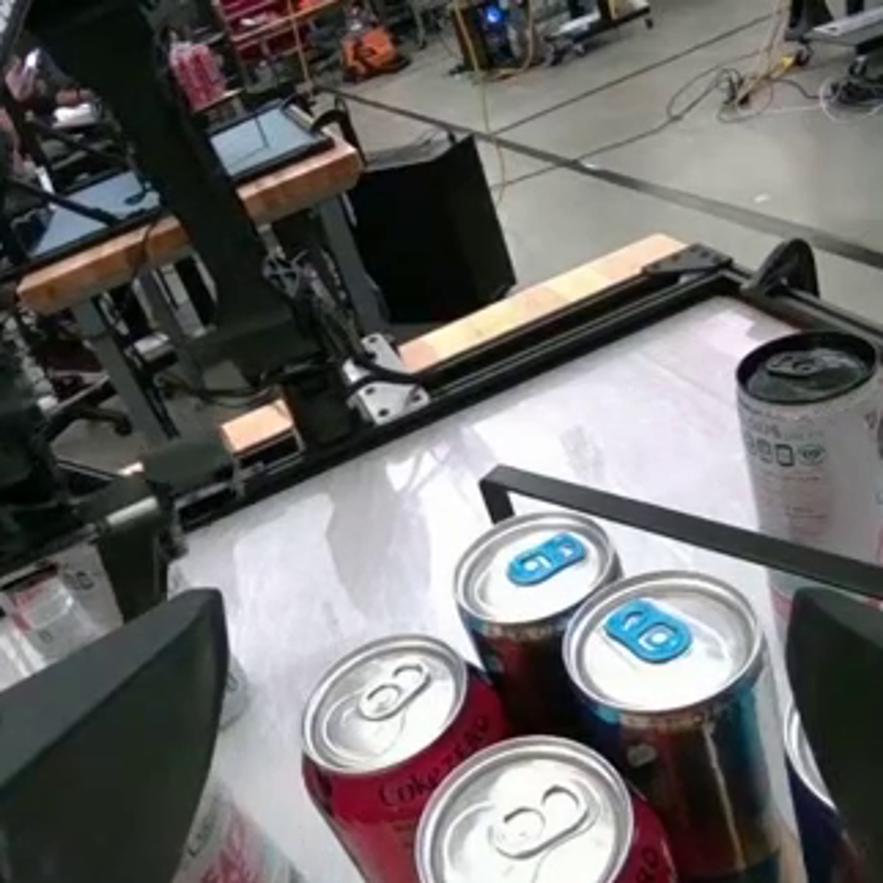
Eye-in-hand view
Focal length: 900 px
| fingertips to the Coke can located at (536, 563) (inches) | 6.7 |
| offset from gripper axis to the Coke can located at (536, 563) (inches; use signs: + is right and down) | 0.9, 2.5 |
